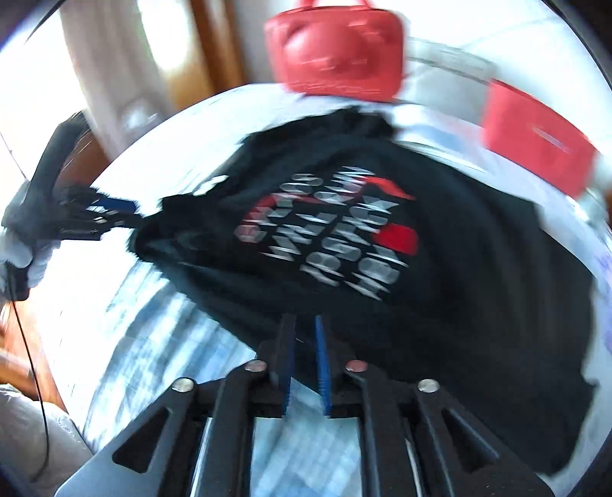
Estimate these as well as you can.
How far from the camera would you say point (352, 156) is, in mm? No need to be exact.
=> about 320 mm
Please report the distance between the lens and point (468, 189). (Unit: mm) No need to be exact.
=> about 259 mm
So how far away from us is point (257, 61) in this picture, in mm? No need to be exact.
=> about 681 mm
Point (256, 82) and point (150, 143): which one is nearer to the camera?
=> point (150, 143)
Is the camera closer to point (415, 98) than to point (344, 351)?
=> no
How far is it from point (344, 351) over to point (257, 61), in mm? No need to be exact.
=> about 1035 mm
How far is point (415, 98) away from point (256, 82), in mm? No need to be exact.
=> about 626 mm
